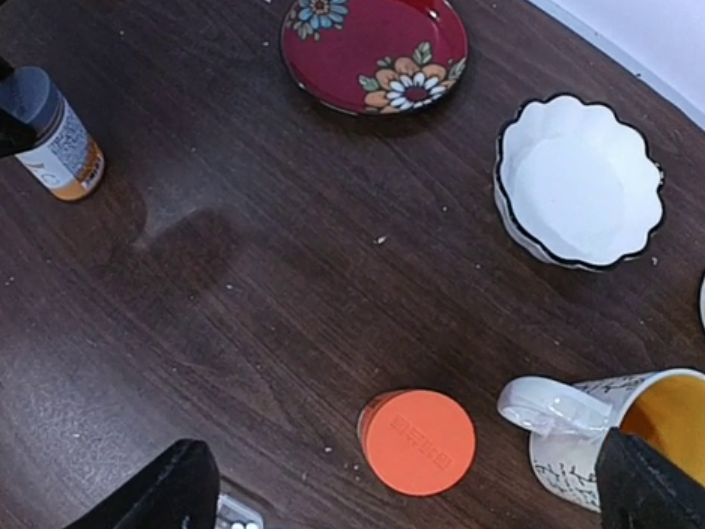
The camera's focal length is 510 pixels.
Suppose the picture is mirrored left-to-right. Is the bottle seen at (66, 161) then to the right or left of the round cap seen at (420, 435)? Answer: right
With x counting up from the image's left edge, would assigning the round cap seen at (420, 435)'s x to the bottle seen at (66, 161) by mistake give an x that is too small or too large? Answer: too large
